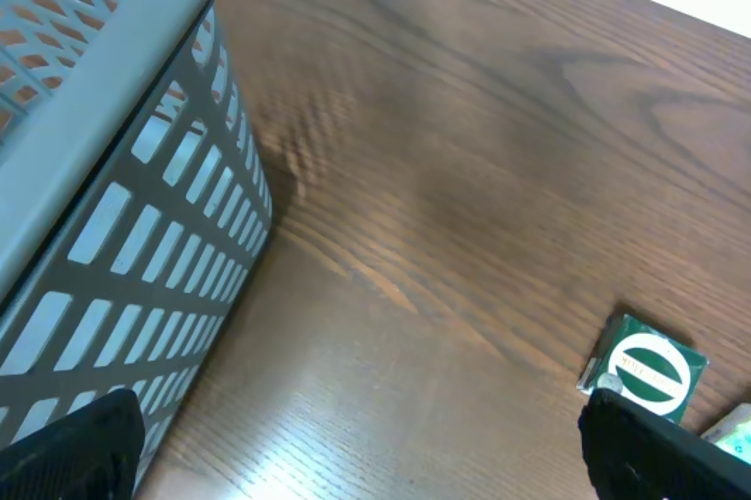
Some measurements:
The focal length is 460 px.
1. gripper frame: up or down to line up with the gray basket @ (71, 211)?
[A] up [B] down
[A]
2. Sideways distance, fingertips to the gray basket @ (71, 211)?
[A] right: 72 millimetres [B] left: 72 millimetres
[B]
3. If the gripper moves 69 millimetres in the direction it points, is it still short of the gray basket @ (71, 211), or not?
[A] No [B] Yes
[A]
